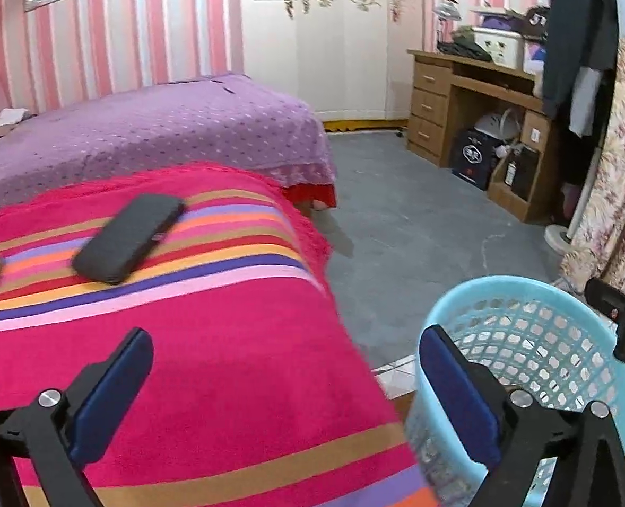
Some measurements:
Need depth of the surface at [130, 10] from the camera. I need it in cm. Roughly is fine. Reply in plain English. The surface at [130, 10] appears at a camera distance of 185 centimeters.
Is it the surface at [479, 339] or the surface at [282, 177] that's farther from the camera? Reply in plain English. Comparing the surface at [282, 177] and the surface at [479, 339], the more distant object is the surface at [282, 177].
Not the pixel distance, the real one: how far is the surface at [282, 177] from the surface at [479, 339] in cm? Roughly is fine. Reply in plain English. The straight-line distance between the surface at [282, 177] and the surface at [479, 339] is 88 centimeters.
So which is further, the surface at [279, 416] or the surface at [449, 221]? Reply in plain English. Between the surface at [279, 416] and the surface at [449, 221], the greater distance from the camera belongs to the surface at [449, 221].
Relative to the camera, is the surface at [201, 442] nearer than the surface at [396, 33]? Yes
